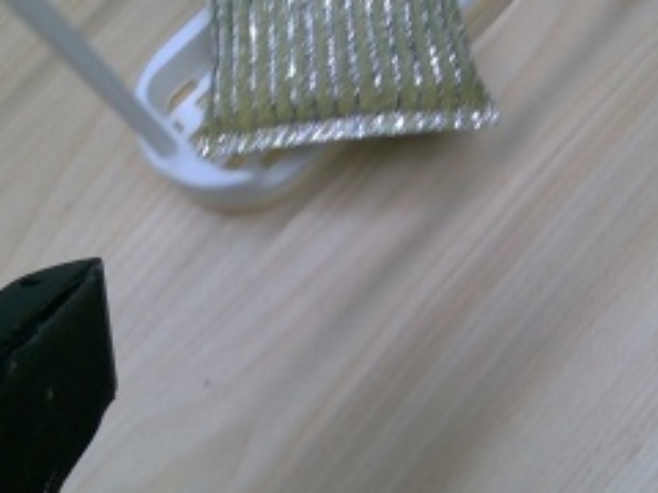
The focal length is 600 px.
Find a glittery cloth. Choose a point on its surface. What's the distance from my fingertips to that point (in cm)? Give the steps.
Where the fingertips would meet: pixel (396, 289), depth ≈ 11.4 cm
Glittery cloth: pixel (338, 36), depth ≈ 19.6 cm
Ahead = object depth - fingertip depth = 19.6 - 11.4 = 8.2 cm
Right of the fingertips ≈ -1.2 cm
Down from the fingertips ≈ -7.8 cm
Straight-line distance = sqrt(ahead^2 + right^2 + down^2) = sqrt(8.2^2 + (-1.2)^2 + (-7.8)^2) = 11.4 cm
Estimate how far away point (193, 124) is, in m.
0.214
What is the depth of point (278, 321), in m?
0.205
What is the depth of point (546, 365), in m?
0.190
